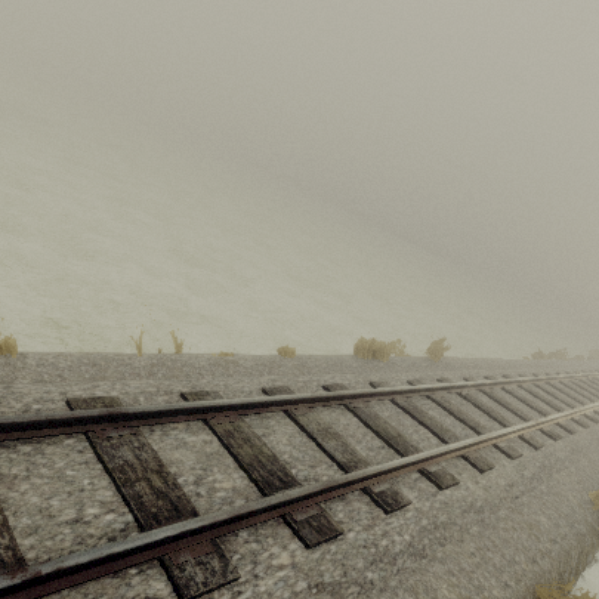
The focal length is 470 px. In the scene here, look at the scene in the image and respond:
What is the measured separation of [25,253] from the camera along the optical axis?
10906 millimetres

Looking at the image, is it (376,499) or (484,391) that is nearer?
(376,499)

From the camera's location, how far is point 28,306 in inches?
344

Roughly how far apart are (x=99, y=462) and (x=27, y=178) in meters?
15.7

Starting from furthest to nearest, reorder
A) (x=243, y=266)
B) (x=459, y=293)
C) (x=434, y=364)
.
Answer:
1. (x=459, y=293)
2. (x=243, y=266)
3. (x=434, y=364)

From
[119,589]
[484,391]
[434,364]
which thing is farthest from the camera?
[434,364]

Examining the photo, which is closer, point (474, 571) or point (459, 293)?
point (474, 571)

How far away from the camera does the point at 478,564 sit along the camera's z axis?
5381 millimetres

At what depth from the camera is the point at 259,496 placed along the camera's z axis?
15.2ft

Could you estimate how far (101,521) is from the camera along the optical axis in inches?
140

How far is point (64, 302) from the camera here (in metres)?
9.56

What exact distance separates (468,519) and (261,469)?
309cm

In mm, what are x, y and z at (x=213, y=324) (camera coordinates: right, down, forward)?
(-2203, 687, 11973)

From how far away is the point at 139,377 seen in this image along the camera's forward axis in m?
6.06

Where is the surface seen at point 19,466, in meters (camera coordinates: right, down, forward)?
(-2.34, 1.40, 3.73)

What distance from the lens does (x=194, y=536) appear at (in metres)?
3.71

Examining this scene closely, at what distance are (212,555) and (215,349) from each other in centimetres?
714

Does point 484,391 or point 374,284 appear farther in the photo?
point 374,284

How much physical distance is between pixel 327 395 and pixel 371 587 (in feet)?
10.1
